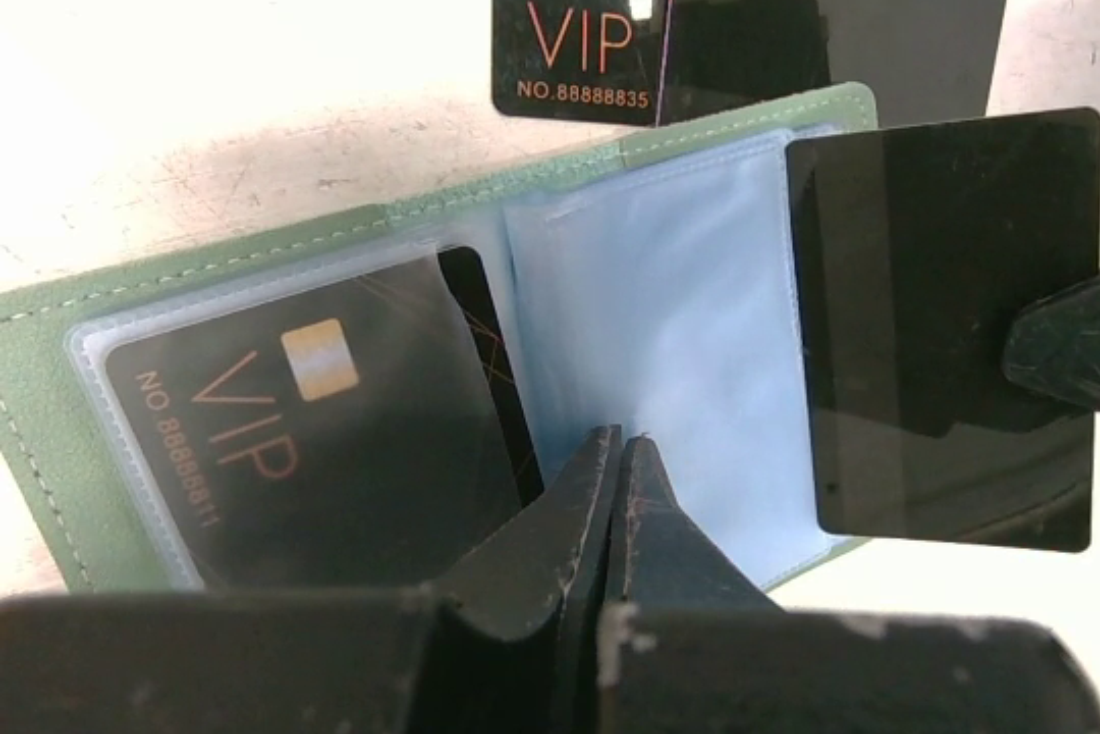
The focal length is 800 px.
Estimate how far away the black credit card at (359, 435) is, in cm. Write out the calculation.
Real span ≈ 5.3 cm
Endpoints: (161, 495), (491, 396)
Span in pixels = √((491 − 161)² + (495 − 396)²) = 345 px
Distance from the camera = focal length × real span / span in pixels = 800 × 5.3 / 345 = 12.3 cm
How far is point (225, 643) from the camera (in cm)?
3.3
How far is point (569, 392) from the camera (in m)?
0.147
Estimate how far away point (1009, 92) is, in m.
0.188
